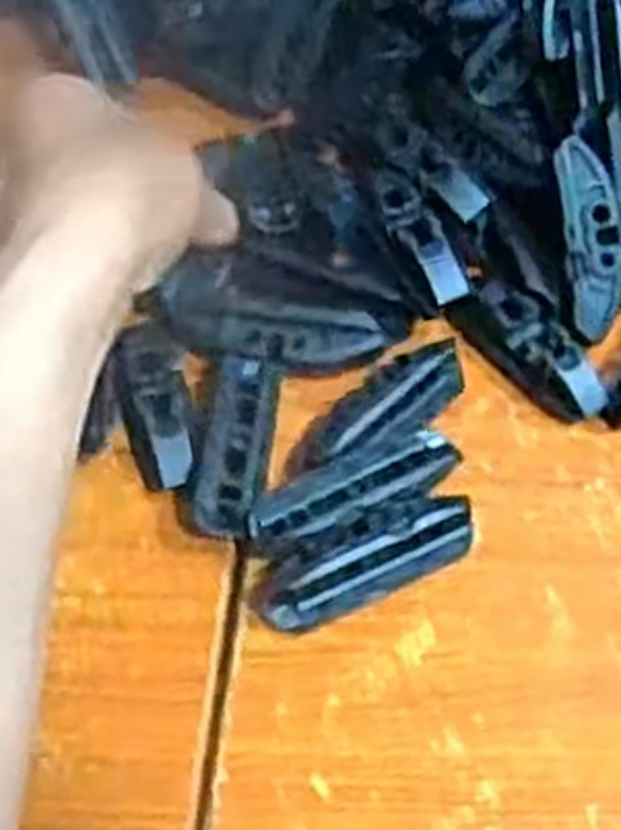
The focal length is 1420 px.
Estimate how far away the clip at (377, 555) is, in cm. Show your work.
Opposite edges: (253, 605), (471, 512)
True size ~ 7.3 cm
Apparent size = sqrt((471 - 253)**2 + (605 - 512)**2) = 237 px
Distance = focal length * true size / apparent size = 1420 * 7.3 / 237 = 43.7 cm
